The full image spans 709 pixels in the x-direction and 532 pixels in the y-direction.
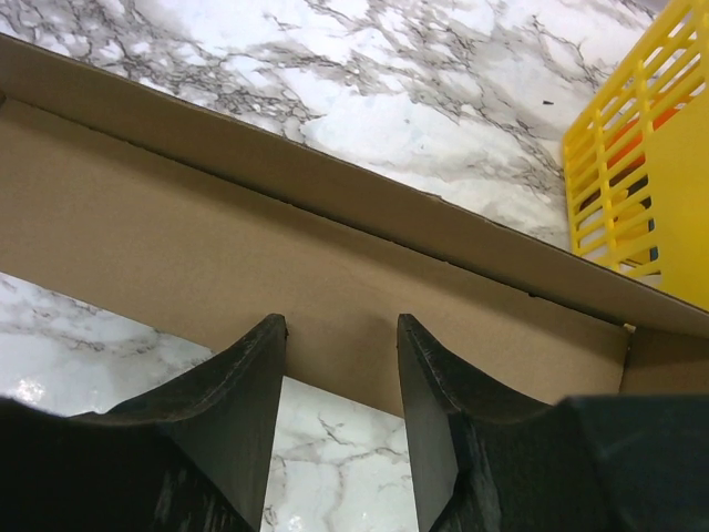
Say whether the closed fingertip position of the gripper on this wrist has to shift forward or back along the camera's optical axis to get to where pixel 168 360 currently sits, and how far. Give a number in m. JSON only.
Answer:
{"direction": "forward", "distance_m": 0.169}

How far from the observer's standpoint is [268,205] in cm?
16.2

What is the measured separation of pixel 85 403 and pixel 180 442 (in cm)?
30.4

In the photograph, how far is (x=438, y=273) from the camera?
16.2cm

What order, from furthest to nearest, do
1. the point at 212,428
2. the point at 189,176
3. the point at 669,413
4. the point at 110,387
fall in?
the point at 110,387, the point at 189,176, the point at 212,428, the point at 669,413

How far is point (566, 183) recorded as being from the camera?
377 mm

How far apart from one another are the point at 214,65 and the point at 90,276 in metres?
0.29

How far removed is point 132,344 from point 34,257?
0.19 meters

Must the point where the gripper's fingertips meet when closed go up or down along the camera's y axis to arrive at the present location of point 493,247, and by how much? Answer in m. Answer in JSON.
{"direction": "up", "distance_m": 0.026}

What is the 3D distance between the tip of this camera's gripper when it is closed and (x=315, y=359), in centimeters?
1.6

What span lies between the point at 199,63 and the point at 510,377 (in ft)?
1.18

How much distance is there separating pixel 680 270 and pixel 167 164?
0.877 feet

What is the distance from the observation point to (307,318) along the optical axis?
0.15 metres

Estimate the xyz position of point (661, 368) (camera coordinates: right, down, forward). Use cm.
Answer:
(10.8, 3.5, 15.2)

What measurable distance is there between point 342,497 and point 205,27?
404 mm

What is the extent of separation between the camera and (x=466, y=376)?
91mm

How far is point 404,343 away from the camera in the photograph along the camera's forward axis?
0.13m

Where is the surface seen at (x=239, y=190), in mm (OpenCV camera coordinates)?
(-44, -29, 162)

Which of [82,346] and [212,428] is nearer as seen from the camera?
[212,428]

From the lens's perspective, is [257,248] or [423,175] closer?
[257,248]

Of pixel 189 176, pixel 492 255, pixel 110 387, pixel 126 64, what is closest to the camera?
pixel 492 255

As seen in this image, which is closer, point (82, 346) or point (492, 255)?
point (492, 255)

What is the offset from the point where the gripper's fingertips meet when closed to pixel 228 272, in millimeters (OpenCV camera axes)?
(-40, -18, 7)

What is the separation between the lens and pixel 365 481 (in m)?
0.32

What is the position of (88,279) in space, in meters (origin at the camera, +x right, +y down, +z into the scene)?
(-0.094, 0.004, 0.151)

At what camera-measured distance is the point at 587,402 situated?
0.03 meters

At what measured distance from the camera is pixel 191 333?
5.93 inches
